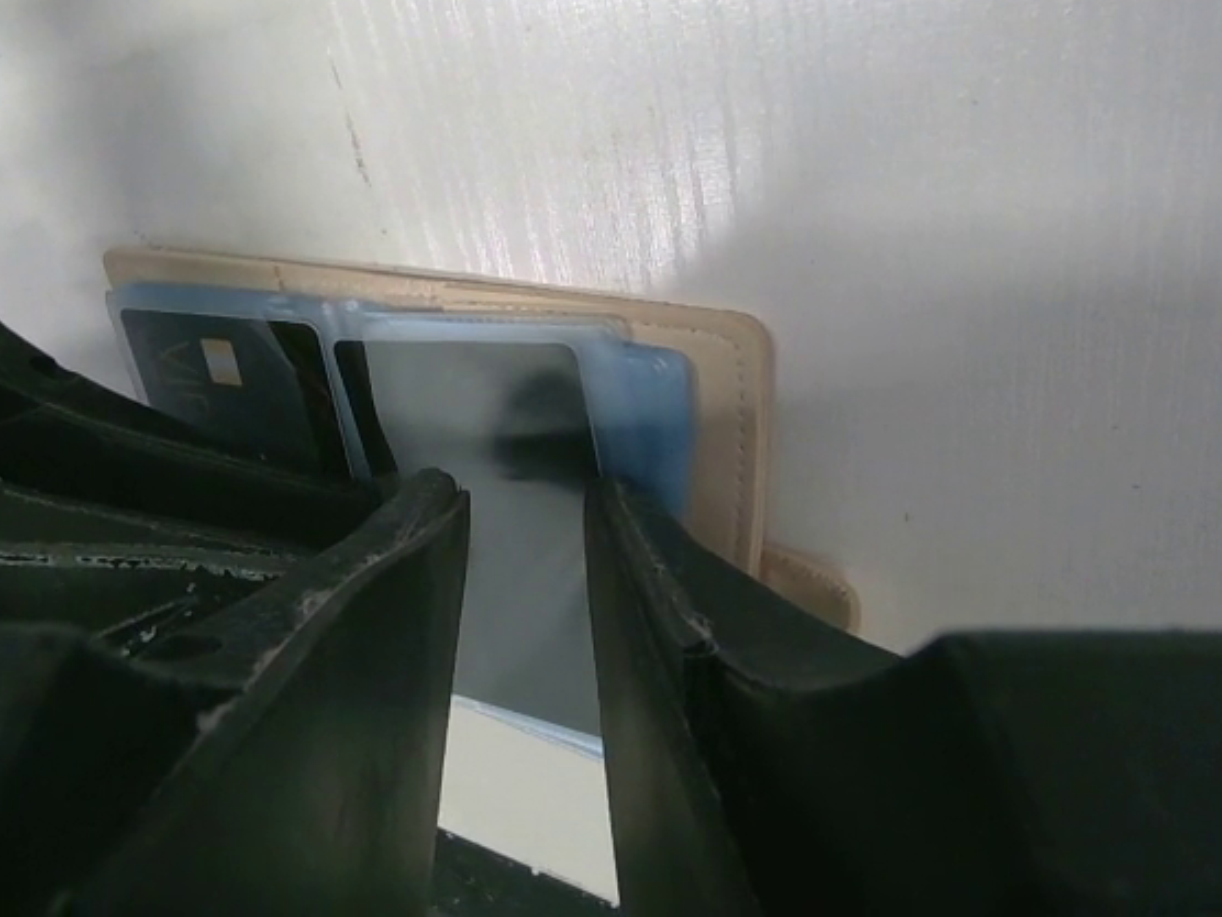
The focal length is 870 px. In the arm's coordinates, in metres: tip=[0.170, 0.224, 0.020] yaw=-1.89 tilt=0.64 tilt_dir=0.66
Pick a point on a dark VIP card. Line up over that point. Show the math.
Dark VIP card: at (247, 379)
Spot straight below the gripper: (555, 463)
Offset right in the image ≈ -0.077 m
Offset up in the image ≈ -0.005 m (measured in the arm's xy plane; from this camera angle, the point appears above the landing spot)
Image right, in the arm's axes = (cos(yaw), sin(yaw)) = (cos(-1.89), sin(-1.89)) = (-0.314, -0.949)
Image up, in the arm's axes = (-sin(yaw), cos(yaw)) = (0.949, -0.314)
Move = offset right × image right + offset up × image up = -0.077 × (-0.314, -0.949) + (-0.005) × (0.949, -0.314) = (0.019, 0.075) m
New position = tip + move = (0.170, 0.224) + (0.019, 0.075) = (0.189, 0.299) m
Distance to move = √(0.019² + 0.075²) = 0.077 m
Already lined up (within 0.02 m)? 0.077 ≥ 0.02, so no
